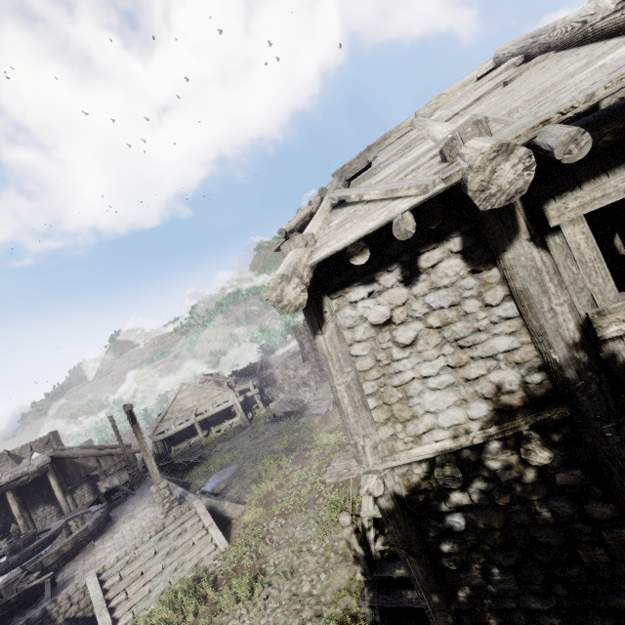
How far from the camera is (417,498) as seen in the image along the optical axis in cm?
420

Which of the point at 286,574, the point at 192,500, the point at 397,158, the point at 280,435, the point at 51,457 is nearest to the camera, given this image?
the point at 397,158

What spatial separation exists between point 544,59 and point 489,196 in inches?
156

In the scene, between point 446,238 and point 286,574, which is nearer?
point 446,238

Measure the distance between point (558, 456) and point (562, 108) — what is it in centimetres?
355

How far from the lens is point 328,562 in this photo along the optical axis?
8398 millimetres

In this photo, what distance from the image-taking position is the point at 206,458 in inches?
959

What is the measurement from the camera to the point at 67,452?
2562 cm

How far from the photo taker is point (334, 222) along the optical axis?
5062mm

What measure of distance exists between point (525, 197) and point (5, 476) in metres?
33.4

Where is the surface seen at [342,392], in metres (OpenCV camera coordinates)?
(0.42, 1.13, 4.42)

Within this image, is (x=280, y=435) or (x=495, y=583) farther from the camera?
(x=280, y=435)

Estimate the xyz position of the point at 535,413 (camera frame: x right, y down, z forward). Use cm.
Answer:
(250, 113, 351)

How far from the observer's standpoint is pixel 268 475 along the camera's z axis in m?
16.1

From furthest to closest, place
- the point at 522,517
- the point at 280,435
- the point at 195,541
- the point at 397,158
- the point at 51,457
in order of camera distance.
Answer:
the point at 51,457 → the point at 280,435 → the point at 195,541 → the point at 397,158 → the point at 522,517

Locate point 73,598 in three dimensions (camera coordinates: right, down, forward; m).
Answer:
(-7.62, 9.12, 9.98)

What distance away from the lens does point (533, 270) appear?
3357 mm

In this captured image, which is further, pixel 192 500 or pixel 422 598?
pixel 192 500

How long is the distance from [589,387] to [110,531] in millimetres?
18157

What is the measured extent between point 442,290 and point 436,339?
2.06ft

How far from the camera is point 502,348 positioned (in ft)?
12.1

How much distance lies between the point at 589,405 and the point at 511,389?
0.69 meters

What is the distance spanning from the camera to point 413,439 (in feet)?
13.7
